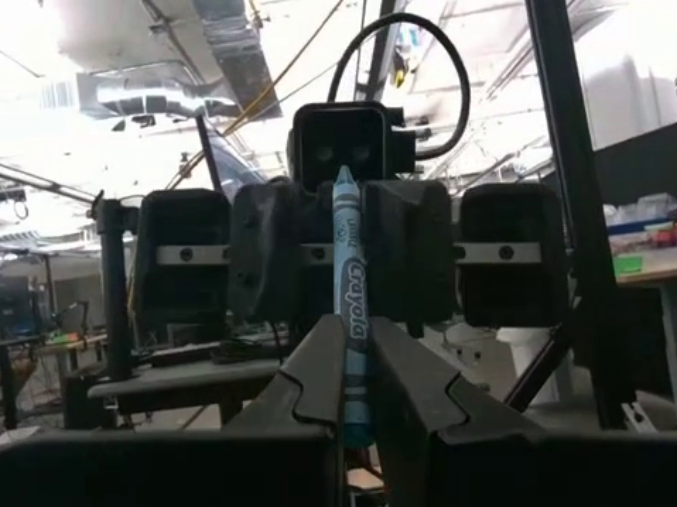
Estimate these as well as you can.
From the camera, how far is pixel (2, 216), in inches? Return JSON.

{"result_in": 175.6}

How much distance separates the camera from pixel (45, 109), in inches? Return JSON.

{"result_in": 129.8}

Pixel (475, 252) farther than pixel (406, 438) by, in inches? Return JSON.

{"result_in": 5.1}

